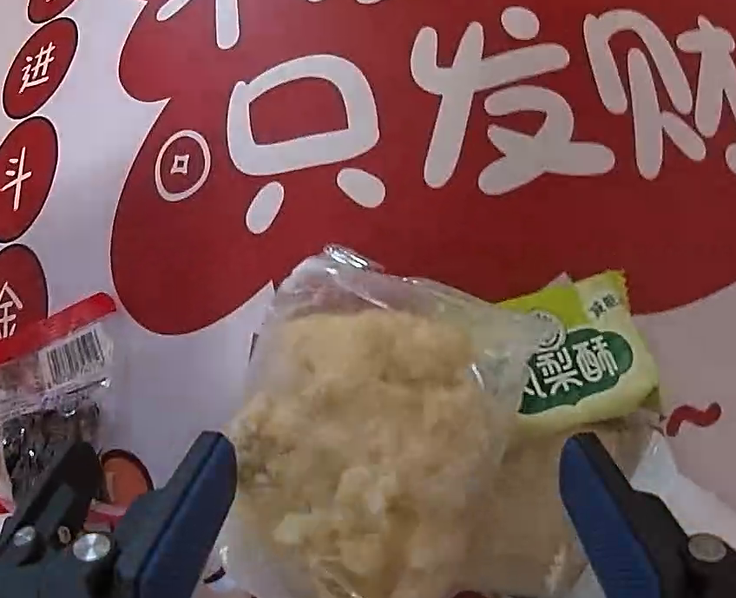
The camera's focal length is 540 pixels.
The surface at (232, 383) or the surface at (264, 3), farther from camera?
That would be the surface at (264, 3).
If I'm looking through this camera, how far away is the surface at (383, 32)? In metres, please.
The depth is 0.187 m.
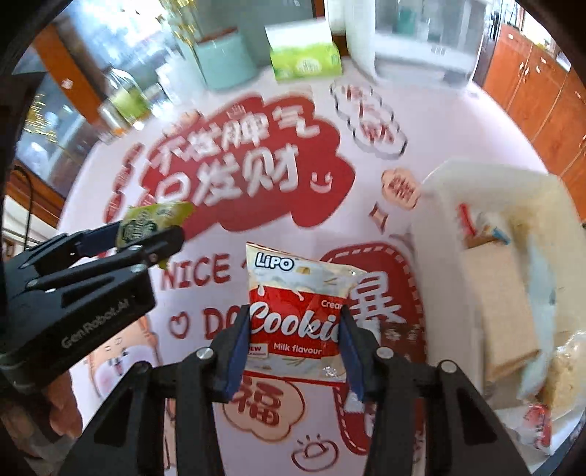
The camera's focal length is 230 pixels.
The surface at (260, 252) or the surface at (241, 275), farther from camera?
That would be the surface at (241, 275).
If I'm looking through this camera, how far away is the surface at (401, 365)? In metres, please.
The depth is 0.064 m.
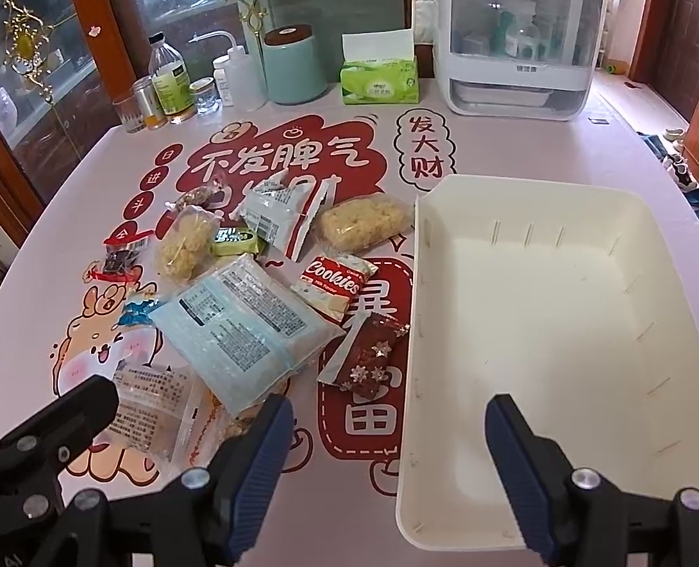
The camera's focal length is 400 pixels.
The surface at (610, 397) or the surface at (232, 280), farther from camera?
That would be the surface at (232, 280).
If I'm looking through this camera, how far away is the surface at (669, 170)? In metres, please.
The depth is 1.422 m.
